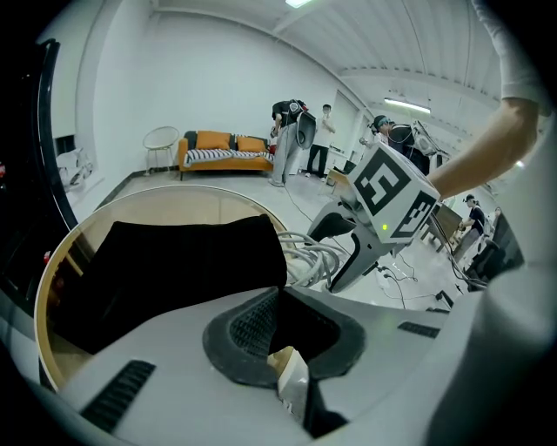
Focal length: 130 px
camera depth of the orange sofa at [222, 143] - 176cm
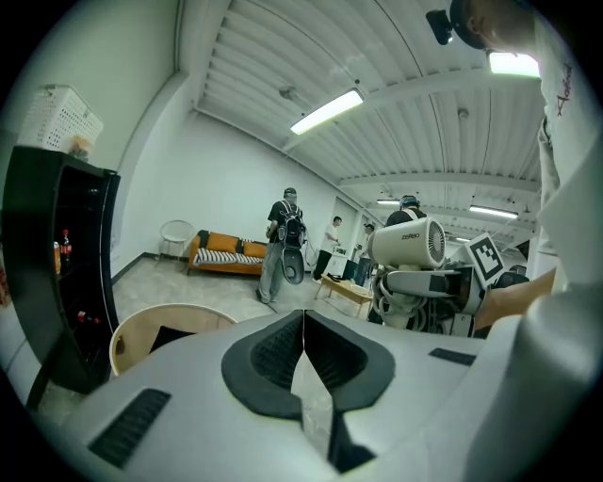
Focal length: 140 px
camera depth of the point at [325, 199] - 398cm
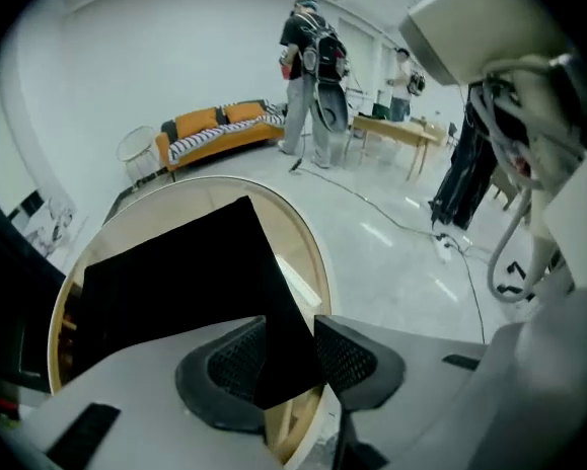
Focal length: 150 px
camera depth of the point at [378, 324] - 51cm
